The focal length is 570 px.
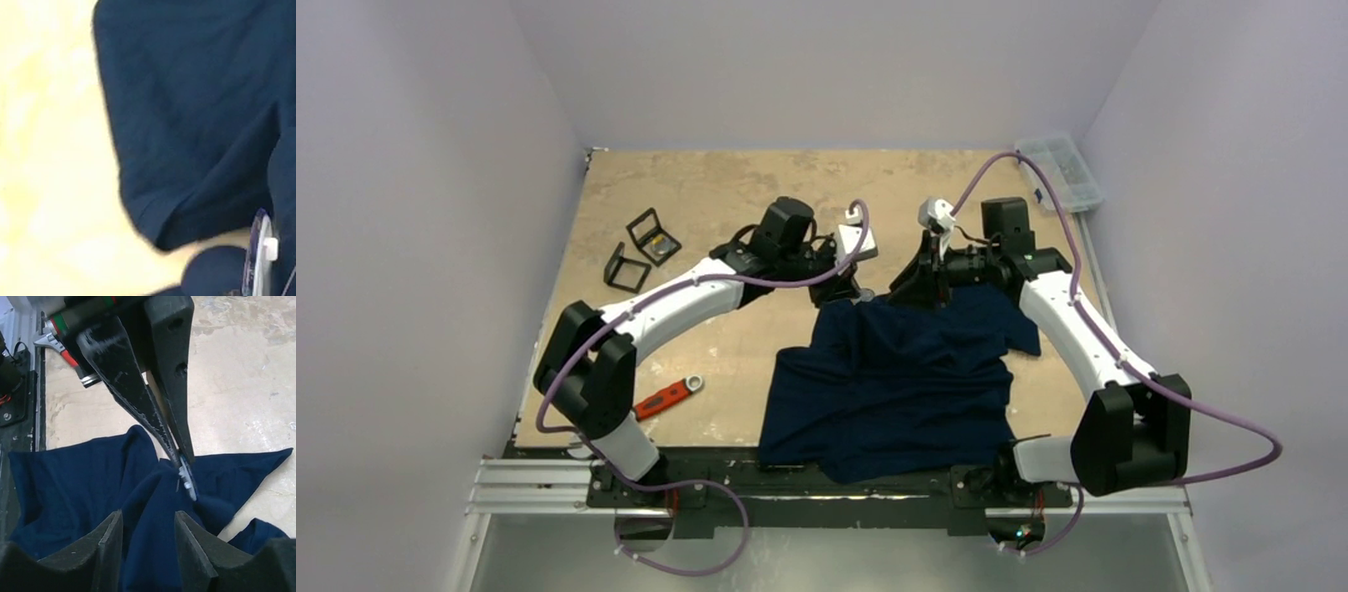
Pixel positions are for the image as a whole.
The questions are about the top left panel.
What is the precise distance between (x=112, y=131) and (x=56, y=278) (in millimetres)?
83

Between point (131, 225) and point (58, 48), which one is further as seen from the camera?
point (58, 48)

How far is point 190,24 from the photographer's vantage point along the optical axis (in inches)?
13.22

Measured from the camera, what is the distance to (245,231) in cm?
29.5

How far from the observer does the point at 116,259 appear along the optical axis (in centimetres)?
30.5

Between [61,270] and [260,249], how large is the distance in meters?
0.180

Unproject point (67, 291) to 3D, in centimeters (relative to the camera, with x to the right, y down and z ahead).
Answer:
(-4.0, 7.4, 30.4)

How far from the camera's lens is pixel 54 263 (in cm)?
30.9

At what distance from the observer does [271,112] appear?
295 mm

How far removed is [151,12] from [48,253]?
0.478 feet

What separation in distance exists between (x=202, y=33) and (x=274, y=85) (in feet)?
0.169

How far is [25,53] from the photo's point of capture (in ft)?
1.149

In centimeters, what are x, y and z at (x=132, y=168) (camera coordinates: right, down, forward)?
(-0.7, 1.1, 31.3)

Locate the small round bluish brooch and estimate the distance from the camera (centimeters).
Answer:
(258,249), 14.6 centimeters

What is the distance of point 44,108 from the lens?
0.338 metres

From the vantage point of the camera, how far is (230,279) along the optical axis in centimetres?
27.3

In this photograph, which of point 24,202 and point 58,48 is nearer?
point 24,202
